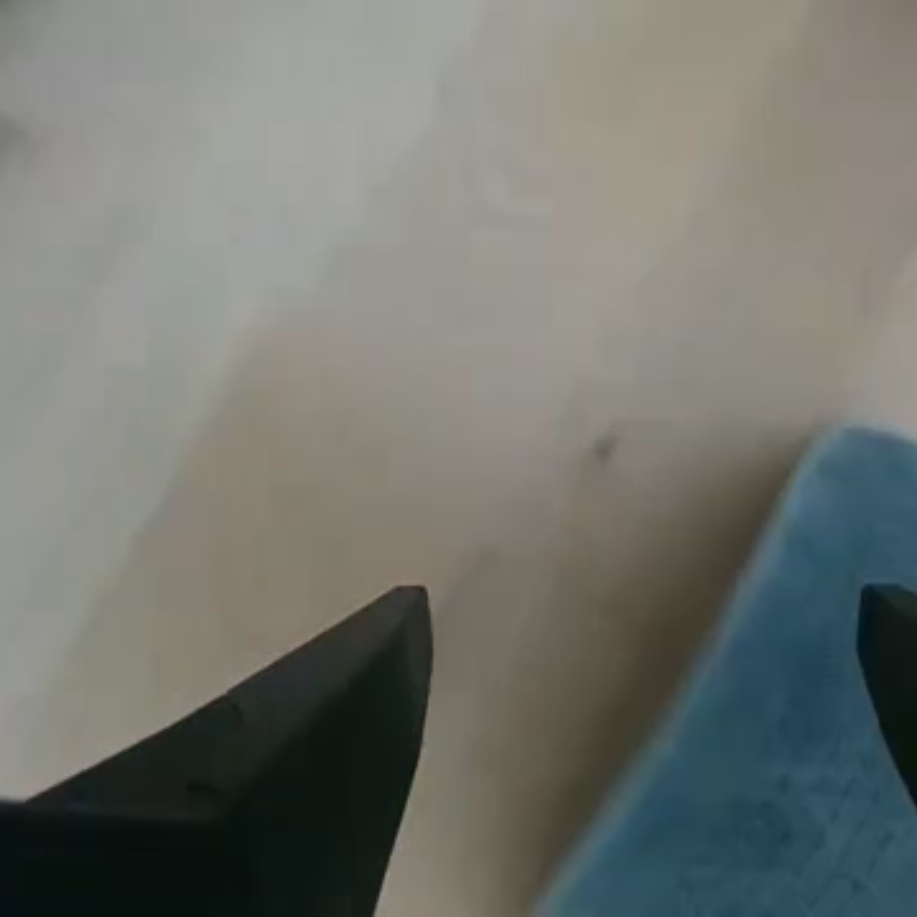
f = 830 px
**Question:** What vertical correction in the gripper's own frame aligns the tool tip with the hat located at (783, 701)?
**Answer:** Shift 1.8 in down.

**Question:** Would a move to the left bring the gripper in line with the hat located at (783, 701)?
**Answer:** no

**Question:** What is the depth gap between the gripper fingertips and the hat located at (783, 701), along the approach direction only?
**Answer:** I'd say 1.7 in.

